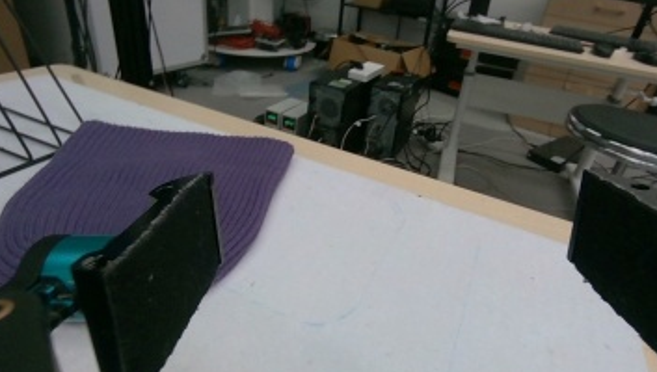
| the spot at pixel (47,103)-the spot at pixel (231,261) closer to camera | spot at pixel (231,261) |
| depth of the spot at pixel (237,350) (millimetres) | 253 |
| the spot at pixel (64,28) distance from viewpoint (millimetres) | 1960 |
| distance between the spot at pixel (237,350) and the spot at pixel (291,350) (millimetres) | 33 |
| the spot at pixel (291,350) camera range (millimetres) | 256 |
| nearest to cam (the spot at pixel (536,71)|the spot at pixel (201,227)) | spot at pixel (201,227) |
